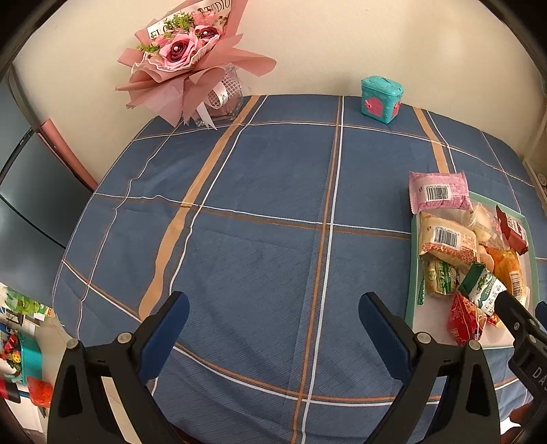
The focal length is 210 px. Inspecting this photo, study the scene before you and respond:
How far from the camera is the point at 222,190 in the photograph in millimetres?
312

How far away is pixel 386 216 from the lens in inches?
9.58

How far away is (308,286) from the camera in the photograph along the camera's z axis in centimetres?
21.9

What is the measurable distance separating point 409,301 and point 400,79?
492mm

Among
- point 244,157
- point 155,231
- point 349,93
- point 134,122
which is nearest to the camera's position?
point 155,231

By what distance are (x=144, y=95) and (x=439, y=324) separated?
55.9 cm

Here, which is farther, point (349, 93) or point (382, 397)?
point (349, 93)

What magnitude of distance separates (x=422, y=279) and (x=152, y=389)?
335 mm

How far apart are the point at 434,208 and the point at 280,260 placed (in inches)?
7.78

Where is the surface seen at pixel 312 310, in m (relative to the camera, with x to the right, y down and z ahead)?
(0.041, 0.079, 0.204)

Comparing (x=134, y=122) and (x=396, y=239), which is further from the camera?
(x=134, y=122)

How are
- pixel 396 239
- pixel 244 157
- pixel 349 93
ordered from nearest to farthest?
pixel 396 239
pixel 244 157
pixel 349 93

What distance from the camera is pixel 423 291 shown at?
0.575 feet

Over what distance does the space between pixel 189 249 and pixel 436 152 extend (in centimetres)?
45.6

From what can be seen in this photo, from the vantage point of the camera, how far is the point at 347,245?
0.235 metres

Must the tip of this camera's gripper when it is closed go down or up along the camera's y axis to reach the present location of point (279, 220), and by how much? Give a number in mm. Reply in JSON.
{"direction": "up", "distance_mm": 52}

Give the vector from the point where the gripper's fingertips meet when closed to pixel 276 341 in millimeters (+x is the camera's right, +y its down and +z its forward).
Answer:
(4, 75, 64)

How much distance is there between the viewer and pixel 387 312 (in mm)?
79

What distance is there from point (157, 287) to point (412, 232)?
13.12 inches

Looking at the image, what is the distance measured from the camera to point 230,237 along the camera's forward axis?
267 millimetres

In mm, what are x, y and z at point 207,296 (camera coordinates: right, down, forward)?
(-77, 73, 230)

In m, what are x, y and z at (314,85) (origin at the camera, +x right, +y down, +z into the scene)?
(0.104, -0.371, 0.421)

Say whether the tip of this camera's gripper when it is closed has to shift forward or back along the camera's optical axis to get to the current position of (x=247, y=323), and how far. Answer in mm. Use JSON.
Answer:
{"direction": "forward", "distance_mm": 78}

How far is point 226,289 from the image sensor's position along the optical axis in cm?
23.1

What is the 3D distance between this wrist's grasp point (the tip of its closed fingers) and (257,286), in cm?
10.2

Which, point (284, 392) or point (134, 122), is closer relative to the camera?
point (284, 392)

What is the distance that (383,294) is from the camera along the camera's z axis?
7.78 inches
